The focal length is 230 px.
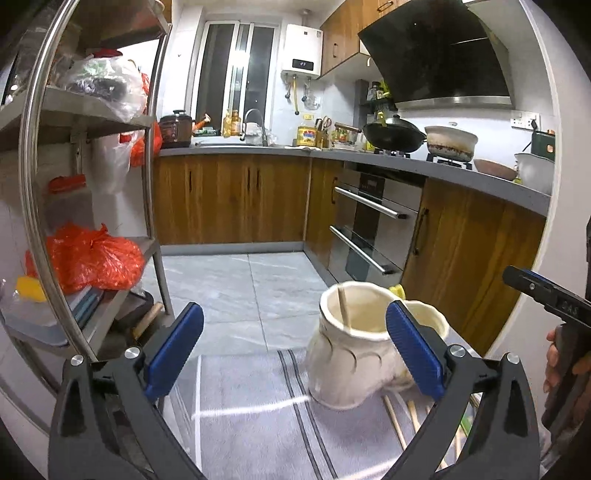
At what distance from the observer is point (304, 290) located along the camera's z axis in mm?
1329

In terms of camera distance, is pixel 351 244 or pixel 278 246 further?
pixel 278 246

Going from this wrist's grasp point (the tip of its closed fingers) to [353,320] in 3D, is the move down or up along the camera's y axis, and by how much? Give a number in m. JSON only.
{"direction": "down", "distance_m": 0.049}

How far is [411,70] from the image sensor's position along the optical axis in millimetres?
894

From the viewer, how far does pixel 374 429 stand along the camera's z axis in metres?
0.18

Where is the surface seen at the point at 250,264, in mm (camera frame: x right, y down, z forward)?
(-295, 154, 1575)

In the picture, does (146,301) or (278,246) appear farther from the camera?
(278,246)

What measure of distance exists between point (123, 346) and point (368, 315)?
0.70 m

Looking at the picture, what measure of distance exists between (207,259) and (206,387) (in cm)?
143.1

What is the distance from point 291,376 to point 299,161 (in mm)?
1465

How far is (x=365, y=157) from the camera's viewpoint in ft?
2.77

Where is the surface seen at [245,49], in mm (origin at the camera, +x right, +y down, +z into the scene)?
(-468, -1899, 1598)

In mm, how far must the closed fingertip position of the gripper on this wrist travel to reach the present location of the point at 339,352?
80

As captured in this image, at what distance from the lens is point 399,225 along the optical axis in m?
0.72

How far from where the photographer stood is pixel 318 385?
0.636 ft

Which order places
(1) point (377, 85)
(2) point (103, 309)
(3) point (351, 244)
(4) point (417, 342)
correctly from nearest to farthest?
(4) point (417, 342), (2) point (103, 309), (3) point (351, 244), (1) point (377, 85)

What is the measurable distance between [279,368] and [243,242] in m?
1.44

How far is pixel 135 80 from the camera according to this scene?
32.7 cm

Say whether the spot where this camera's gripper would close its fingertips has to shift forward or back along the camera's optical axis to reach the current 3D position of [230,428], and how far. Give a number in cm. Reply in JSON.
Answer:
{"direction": "forward", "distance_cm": 4.1}

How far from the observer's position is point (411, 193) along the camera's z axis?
654mm

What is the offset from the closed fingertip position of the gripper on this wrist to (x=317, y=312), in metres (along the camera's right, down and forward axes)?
(0.130, 0.332, 1.021)

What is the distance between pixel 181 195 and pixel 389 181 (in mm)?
1281

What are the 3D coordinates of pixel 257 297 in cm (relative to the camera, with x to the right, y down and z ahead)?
(-19.7, 30.6, 121.9)

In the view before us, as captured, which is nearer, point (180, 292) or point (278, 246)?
point (180, 292)

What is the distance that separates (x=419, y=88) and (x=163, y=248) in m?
2.03

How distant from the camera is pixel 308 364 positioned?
0.21 metres

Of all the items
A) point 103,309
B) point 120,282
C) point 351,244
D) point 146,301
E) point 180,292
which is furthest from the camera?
point 180,292
